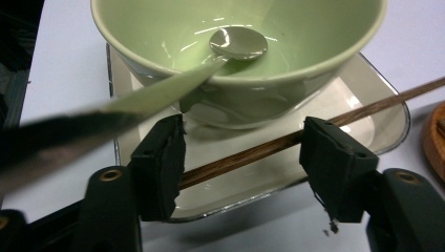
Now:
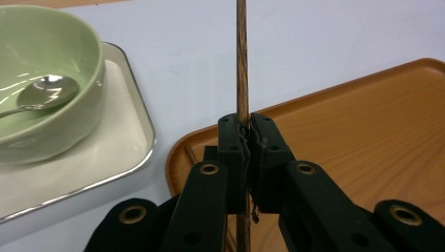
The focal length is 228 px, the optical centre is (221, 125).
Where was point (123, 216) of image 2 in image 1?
on the gripper
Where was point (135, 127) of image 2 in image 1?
[343, 93]
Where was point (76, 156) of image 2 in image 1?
[279, 127]
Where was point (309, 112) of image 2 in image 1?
out of view
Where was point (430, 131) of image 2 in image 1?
out of view
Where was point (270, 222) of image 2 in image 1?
out of view
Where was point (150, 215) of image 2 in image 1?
on the gripper
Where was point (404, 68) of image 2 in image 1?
out of view
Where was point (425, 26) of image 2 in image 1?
out of view
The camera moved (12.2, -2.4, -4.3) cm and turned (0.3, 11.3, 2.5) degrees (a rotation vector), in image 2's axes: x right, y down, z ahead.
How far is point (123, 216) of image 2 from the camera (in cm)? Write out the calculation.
Same point in image 1: it moves with the camera, so can't triangulate
Depth by eye ≈ 5.7 cm
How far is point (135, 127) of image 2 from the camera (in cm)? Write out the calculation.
Same point in image 1: (343, 93)
Lens distortion: small
With the camera's turn undone = (343, 93) rotated by (-0.3, -11.3, -2.5) degrees = (289, 93)
Disparity in x = 289 − 135 = 154 px
Pixels from centre = 289 − 221 = 68 px
Depth = (focal length × move right − pixels from centre × move ahead) ÷ disparity = (228 × 12.2 − 68 × (-4.3)) ÷ 154 = (2781.6 − (-292.4)) ÷ 154 = 3074 ÷ 154 = 20.0 cm
